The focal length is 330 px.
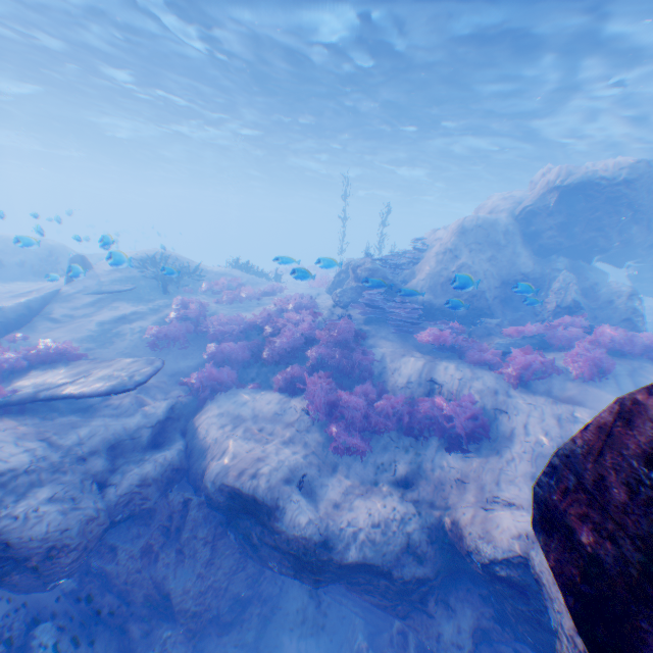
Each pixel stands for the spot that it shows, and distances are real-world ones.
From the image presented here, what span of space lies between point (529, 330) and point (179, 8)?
17.7 metres

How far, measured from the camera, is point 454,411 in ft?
27.1

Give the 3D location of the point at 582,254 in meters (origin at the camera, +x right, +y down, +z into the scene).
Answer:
(11.00, -3.10, 14.05)

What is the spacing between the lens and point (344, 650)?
29.7ft

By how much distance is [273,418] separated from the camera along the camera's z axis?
29.5ft

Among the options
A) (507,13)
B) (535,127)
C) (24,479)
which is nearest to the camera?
(24,479)

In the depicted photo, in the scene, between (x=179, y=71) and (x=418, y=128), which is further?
(x=418, y=128)

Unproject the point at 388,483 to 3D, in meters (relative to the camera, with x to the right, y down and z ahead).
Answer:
(1.42, 3.60, 7.50)

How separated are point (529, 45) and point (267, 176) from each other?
1275 inches

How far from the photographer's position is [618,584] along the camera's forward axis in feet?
6.15

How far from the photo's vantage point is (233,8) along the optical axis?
12.5 meters

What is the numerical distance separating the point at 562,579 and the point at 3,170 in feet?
289

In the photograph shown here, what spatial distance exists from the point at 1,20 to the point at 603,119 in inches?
1185

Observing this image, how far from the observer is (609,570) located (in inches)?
76.2

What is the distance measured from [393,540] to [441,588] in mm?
1733

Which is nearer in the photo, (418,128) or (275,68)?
(275,68)

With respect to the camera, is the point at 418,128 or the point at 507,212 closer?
the point at 507,212

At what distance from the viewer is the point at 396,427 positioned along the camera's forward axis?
8531 millimetres

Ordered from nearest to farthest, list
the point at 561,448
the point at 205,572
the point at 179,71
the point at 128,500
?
1. the point at 561,448
2. the point at 128,500
3. the point at 205,572
4. the point at 179,71

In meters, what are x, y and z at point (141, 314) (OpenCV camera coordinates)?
(-7.02, -0.45, 12.38)

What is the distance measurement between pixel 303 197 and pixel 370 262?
144 ft

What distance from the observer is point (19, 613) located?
242 inches

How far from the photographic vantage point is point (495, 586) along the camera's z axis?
5.54 meters
